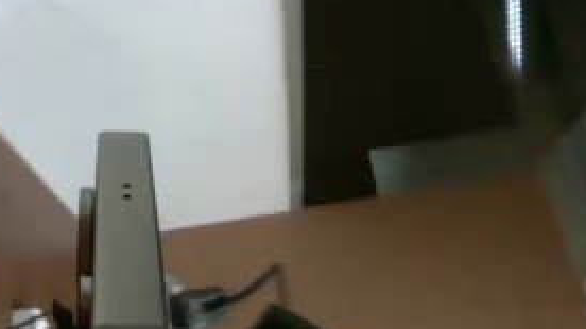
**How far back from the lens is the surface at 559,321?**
1.146 meters

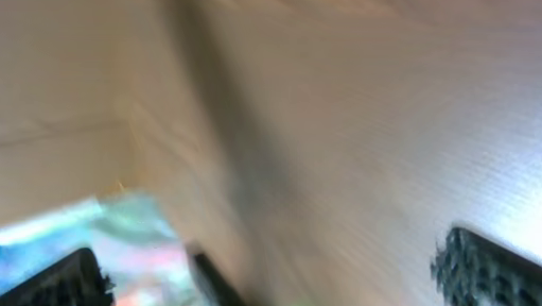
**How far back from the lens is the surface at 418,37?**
0.164 meters

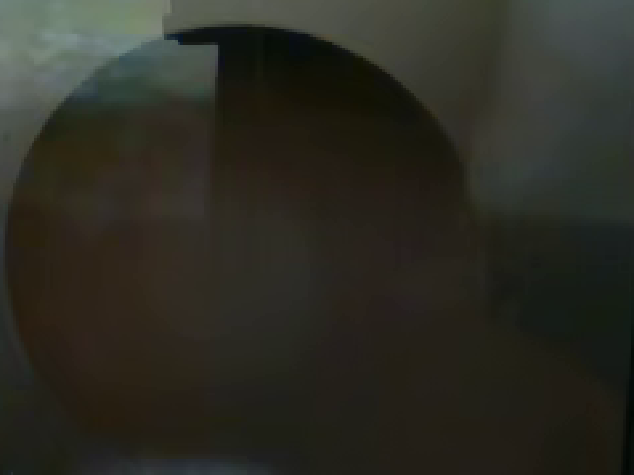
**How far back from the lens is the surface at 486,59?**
0.088 meters

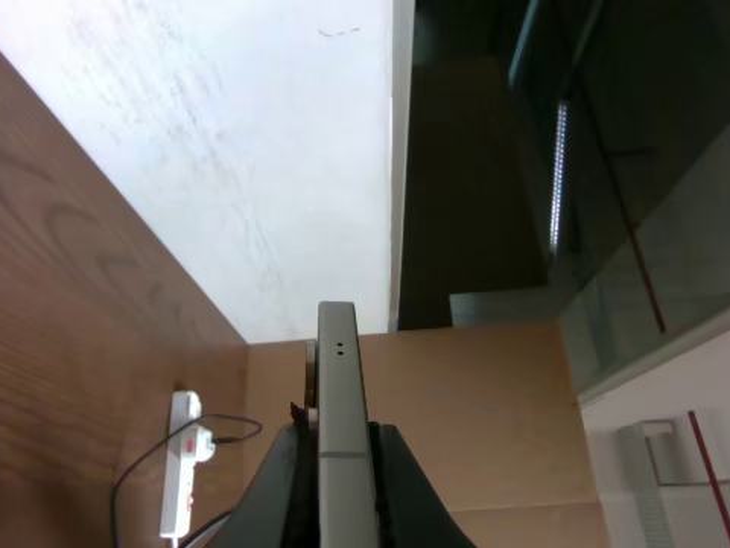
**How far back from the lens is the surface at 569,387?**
1.116 meters

